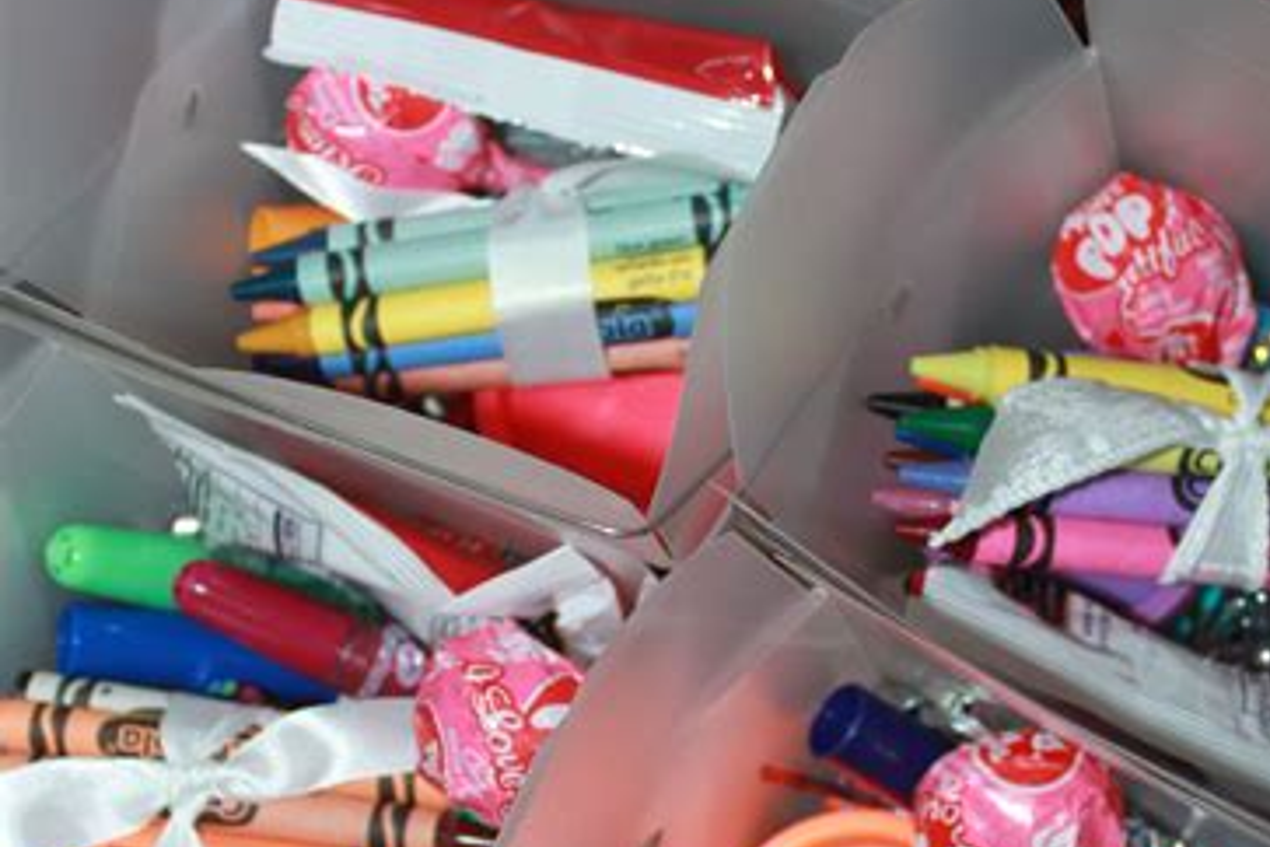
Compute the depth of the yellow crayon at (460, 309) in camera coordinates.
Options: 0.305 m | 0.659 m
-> 0.659 m
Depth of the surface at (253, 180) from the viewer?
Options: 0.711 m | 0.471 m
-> 0.711 m
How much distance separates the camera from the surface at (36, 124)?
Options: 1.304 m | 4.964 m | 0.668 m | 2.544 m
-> 0.668 m
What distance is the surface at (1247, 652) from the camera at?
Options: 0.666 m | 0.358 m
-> 0.666 m
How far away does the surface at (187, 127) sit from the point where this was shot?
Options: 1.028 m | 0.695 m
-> 0.695 m
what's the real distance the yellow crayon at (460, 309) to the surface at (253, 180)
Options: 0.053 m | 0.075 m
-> 0.075 m
